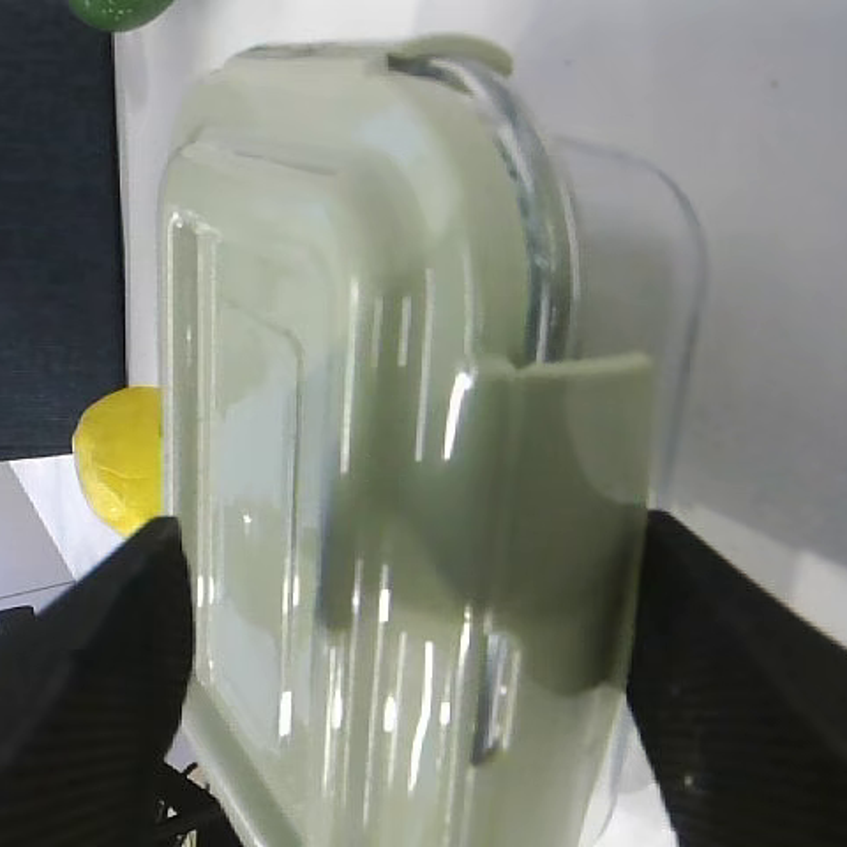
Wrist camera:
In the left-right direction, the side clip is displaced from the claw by 1.6 centimeters right.
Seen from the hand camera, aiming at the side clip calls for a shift up.
